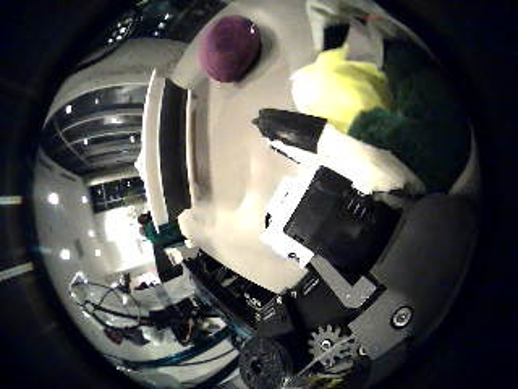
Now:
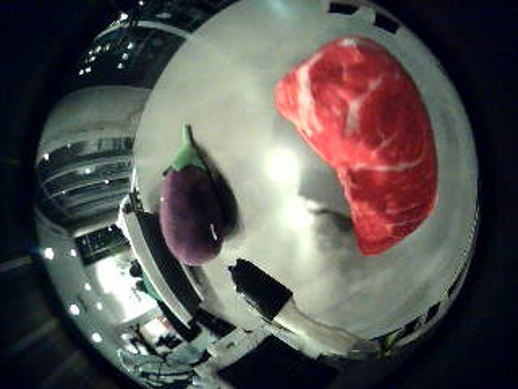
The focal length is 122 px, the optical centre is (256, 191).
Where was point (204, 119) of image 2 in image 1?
[257, 16]
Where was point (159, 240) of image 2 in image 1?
[175, 106]
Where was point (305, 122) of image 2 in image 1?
out of view
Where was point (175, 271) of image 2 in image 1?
[175, 145]
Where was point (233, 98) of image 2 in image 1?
out of view
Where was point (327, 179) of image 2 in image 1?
out of view
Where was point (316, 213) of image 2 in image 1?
out of view
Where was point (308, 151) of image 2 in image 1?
out of view
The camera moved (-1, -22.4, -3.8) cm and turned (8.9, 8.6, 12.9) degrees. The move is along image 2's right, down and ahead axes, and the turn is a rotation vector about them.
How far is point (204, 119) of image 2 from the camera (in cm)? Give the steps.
In image 1: (257, 16)
Lens distortion: too large to triangulate
Estimated depth: about 16.8 cm
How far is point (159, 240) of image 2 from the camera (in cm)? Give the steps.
In image 1: (175, 106)
Lens distortion: too large to triangulate
Estimated depth: about 22.7 cm
